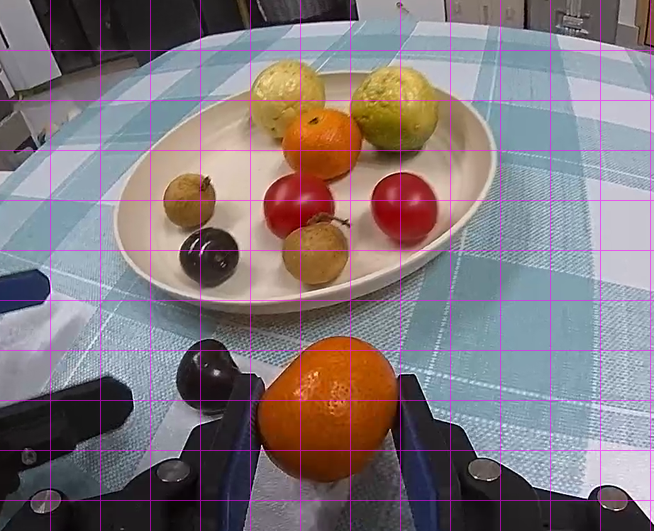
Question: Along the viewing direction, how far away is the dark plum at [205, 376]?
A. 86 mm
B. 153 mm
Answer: B

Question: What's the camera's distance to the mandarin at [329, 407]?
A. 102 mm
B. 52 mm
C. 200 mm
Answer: A

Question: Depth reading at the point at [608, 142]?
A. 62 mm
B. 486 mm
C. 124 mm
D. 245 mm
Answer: D

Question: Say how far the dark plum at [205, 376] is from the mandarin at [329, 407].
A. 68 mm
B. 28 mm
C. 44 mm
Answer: A

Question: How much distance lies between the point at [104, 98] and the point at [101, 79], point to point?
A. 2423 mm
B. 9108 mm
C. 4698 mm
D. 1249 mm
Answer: A

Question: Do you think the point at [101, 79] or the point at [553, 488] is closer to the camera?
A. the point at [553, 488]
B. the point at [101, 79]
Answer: A

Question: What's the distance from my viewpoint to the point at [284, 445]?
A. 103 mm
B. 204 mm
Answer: A

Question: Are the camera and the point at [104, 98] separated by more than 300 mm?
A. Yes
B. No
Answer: A

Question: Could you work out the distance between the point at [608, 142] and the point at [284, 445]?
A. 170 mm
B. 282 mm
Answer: B

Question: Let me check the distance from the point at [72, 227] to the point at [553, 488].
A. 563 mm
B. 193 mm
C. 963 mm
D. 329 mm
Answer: D

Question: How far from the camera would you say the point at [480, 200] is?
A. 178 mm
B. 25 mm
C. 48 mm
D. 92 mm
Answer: A

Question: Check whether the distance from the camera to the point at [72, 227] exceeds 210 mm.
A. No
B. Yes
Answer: B

